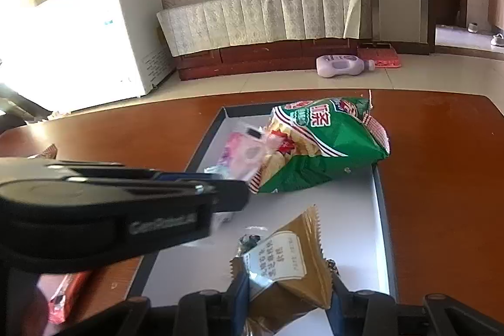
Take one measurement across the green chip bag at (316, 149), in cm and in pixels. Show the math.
Physical size ≈ 7.5 cm
Endpoints: (307, 100), (323, 183)
Apparent size = √((323 - 307)² + (183 - 100)²) = 85 px
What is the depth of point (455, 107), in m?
0.409
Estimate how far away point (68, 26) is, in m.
1.487
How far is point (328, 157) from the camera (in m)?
0.267
